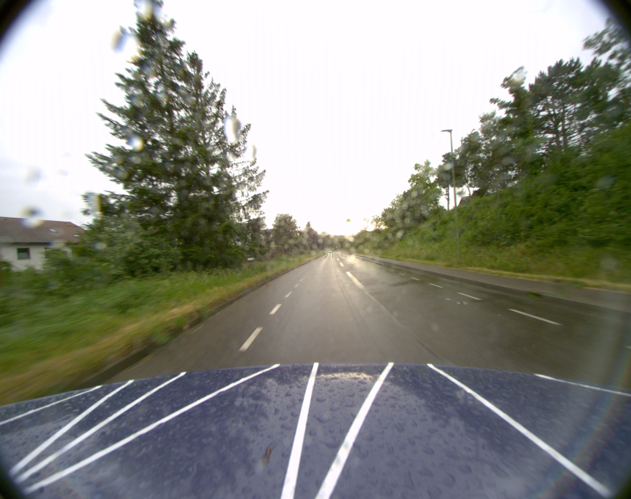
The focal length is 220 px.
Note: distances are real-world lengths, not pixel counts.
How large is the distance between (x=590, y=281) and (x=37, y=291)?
666 inches

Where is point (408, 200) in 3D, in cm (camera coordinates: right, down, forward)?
(1846, -1039, 4467)

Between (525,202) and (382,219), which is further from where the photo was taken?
(382,219)

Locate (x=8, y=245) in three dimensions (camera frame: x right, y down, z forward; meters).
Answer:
(-31.43, -0.64, 22.57)

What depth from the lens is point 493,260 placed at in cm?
1185

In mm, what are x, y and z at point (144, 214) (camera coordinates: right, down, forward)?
(-8024, -1752, 10343)

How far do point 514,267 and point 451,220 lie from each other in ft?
53.4

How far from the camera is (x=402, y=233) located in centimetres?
3790

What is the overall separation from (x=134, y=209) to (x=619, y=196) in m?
19.2

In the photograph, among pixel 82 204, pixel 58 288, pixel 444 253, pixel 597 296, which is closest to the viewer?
pixel 597 296

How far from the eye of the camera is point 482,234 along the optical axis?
14042mm

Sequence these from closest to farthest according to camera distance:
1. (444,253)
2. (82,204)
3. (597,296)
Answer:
1. (597,296)
2. (82,204)
3. (444,253)

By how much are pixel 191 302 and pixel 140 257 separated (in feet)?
15.2

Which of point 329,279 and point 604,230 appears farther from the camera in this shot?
point 329,279

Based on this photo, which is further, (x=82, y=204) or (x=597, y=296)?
(x=82, y=204)

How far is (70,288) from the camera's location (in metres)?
6.83

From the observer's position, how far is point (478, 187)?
39.9 metres

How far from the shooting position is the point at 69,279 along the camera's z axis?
23.5 ft

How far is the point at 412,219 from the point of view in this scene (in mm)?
37037

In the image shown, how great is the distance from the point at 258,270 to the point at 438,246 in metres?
14.6

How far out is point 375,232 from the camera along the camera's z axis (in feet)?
260

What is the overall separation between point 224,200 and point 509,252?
14.7 metres

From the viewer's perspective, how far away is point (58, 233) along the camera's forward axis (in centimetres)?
2820
